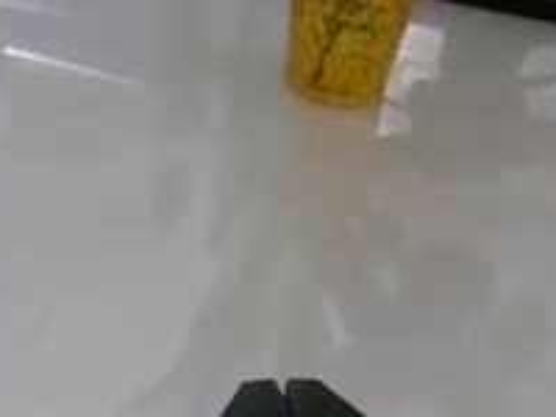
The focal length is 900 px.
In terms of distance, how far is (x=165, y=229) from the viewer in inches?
15.73

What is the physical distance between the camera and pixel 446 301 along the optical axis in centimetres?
38.5

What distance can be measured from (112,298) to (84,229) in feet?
0.166

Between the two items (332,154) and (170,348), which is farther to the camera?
(332,154)

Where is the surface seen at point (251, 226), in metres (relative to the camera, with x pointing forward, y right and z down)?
(0.413, -0.013, 0.009)

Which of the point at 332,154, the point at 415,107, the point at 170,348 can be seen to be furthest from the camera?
the point at 415,107

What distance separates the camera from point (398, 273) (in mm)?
398

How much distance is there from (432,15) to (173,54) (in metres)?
0.223

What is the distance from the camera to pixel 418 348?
0.356 m

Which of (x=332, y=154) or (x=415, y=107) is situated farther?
(x=415, y=107)

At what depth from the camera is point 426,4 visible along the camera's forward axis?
2.341ft

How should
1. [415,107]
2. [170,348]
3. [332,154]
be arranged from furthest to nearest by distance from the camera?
[415,107] → [332,154] → [170,348]

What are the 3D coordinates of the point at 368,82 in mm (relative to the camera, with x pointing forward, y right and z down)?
(531, 50, -71)

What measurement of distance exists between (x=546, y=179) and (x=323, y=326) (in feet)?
0.633

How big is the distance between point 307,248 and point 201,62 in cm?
19.6

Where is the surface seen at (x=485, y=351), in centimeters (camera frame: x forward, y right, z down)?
(36.1, 8.1, 5.7)

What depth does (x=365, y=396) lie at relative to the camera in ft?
1.074

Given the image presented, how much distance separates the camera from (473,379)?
1.131ft

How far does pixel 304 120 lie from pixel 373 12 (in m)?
0.069

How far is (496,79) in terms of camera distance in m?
0.601

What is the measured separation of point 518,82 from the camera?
602 millimetres

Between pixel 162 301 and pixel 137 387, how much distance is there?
5.0 cm
